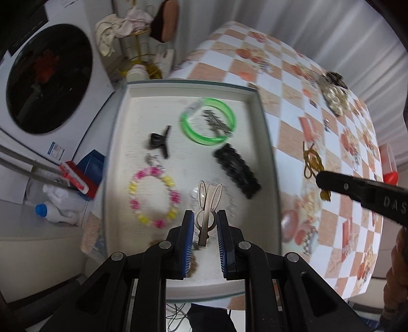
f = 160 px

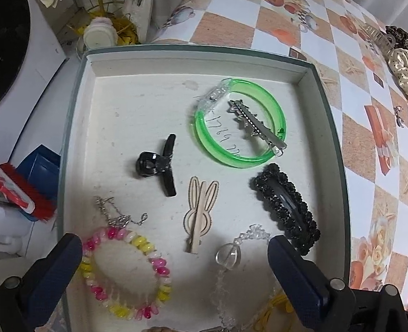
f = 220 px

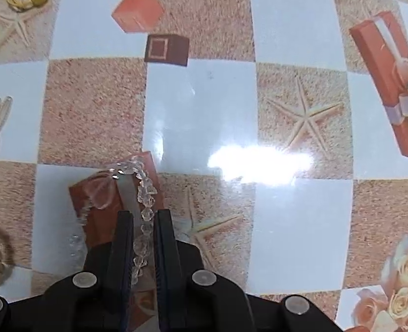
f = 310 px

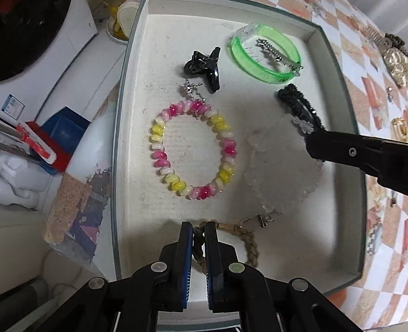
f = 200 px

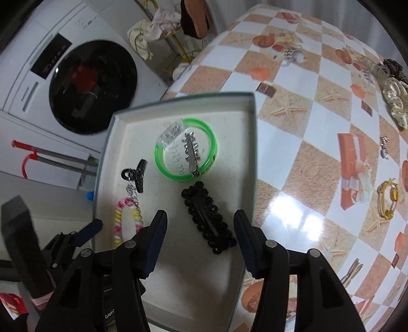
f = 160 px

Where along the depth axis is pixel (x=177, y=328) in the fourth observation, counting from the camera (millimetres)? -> around 100 millimeters
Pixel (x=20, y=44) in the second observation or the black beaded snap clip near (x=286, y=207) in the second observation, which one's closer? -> the black beaded snap clip near (x=286, y=207) in the second observation
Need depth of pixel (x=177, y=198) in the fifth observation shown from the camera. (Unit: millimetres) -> around 183 millimeters
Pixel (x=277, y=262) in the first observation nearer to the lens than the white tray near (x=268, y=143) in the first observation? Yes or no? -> yes
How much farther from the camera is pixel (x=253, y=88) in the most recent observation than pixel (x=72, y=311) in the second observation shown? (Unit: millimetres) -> 77 millimeters
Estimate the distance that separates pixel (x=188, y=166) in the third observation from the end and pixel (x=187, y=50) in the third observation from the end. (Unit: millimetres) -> around 68 millimeters
